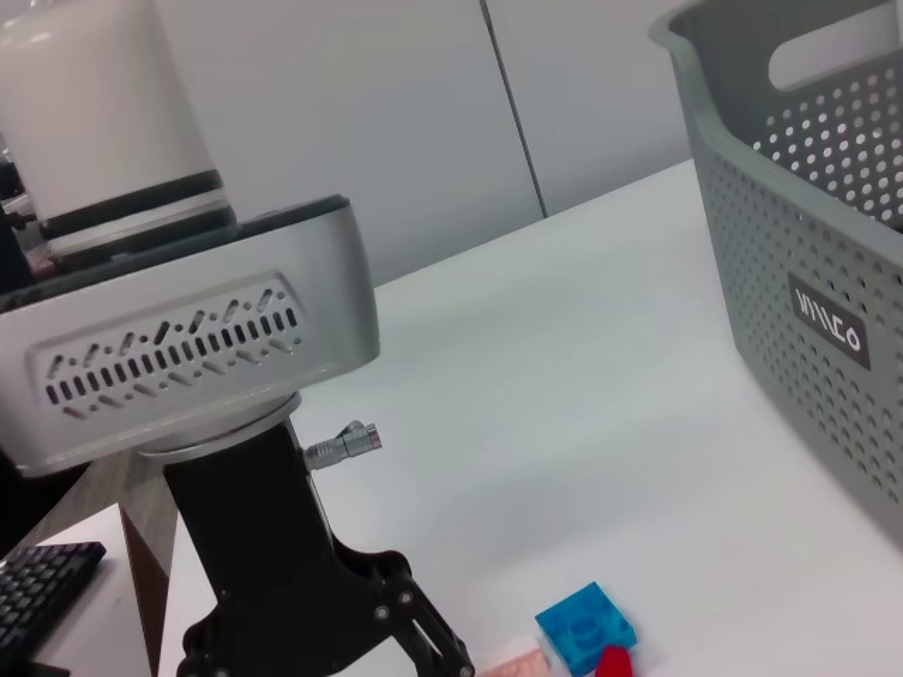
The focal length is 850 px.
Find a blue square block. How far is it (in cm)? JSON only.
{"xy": [584, 624], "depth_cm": 36.6}
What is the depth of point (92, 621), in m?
0.829
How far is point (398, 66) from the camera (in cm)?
72.2
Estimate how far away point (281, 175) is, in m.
0.750
